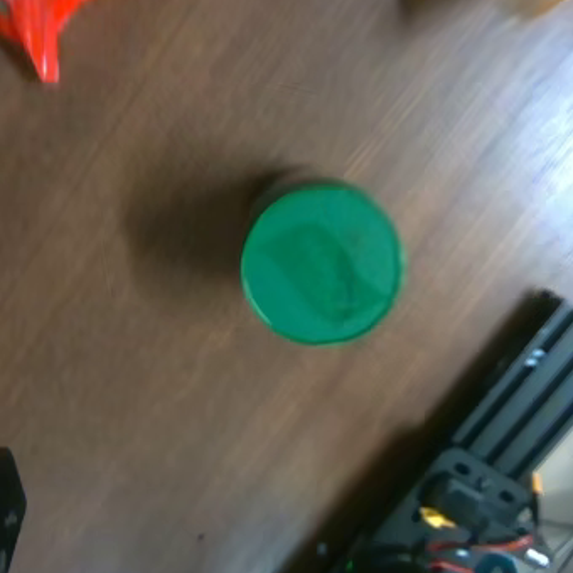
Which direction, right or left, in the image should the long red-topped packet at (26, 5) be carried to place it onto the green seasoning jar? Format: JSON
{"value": "right"}
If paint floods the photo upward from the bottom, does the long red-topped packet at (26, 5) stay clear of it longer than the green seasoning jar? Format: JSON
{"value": "yes"}
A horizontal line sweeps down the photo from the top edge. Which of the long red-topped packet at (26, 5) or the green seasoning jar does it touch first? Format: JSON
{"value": "the long red-topped packet"}
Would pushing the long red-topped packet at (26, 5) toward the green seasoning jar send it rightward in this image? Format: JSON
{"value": "yes"}
